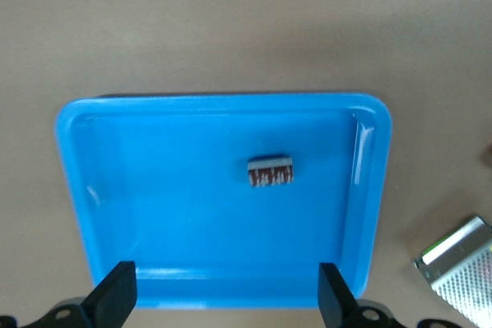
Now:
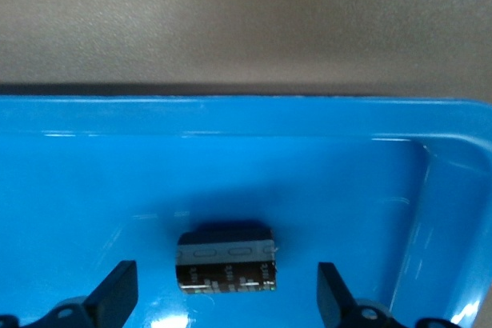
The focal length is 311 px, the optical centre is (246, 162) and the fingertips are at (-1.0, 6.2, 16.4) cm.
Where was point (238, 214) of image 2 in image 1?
[273, 149]
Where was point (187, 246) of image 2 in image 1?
[252, 162]
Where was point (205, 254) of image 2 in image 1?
[261, 164]
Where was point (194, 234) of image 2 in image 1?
[255, 157]
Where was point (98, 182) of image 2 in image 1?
[205, 136]
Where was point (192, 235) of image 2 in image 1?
[254, 157]
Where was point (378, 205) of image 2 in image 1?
[334, 143]
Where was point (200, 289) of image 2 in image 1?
[259, 181]
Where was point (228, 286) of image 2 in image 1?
[272, 178]
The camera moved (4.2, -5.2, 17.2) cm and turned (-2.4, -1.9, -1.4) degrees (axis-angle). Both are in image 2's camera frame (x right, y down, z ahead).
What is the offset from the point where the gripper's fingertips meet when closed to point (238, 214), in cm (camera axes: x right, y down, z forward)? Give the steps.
Match in image 1: (273, 149)
Lens distortion: small
Without the rotation = (273, 149) rotated by (2.4, 1.9, 1.4) degrees = (284, 137)
Parallax in y = 137 - 214 = -77 px
Pixels from centre = 137 - 162 = -25 px
Depth = (focal length * move down - pixels from centre * move ahead) / parallax = (311 * (-5.2) - (-25) * 17.2) / (-77) = (-1617.2 - (-430)) / (-77) = -1187.2 / (-77) = 15.4 cm
Right of the camera = (x - centre x) * depth / focal length = (238 - 246) * 15.4 / 311 = -0.4 cm
Down from the camera = (y - centre y) * depth / focal length = (214 - 162) * 15.4 / 311 = 2.6 cm
Offset = (right, down, depth) - fingertips = (-0.4, 2.6, 15.4) - (-1.0, 6.2, 16.4) = (0.6, -3.6, -1.0) cm
Between the fingers? no
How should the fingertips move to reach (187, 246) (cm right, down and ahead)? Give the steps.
Match in image 1: (252, 162)
Lens distortion: small
Without the rotation = (252, 162) rotated by (2.4, 1.9, 1.4) degrees = (262, 149)
Parallax in y = 149 - 246 = -97 px
Pixels from centre = 149 - 162 = -13 px
Depth = (focal length * move down - pixels from centre * move ahead) / parallax = (311 * (-5.2) - (-13) * 17.2) / (-97) = (-1617.2 - (-223.6)) / (-97) = -1393.6 / (-97) = 14.4 cm
Right of the camera = (x - centre x) * depth / focal length = (187 - 246) * 14.4 / 311 = -2.7 cm
Down from the camera = (y - centre y) * depth / focal length = (246 - 162) * 14.4 / 311 = 3.9 cm
Offset = (right, down, depth) - fingertips = (-2.7, 3.9, 14.4) - (-1.0, 6.2, 16.4) = (-1.7, -2.3, -2.0) cm
Between the fingers? no
